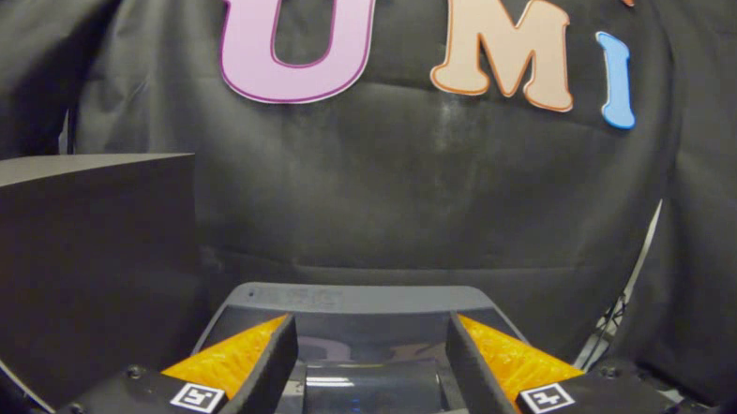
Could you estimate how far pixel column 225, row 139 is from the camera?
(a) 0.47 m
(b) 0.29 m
a
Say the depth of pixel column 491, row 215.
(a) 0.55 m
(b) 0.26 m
a
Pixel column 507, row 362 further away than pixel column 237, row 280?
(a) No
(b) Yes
a
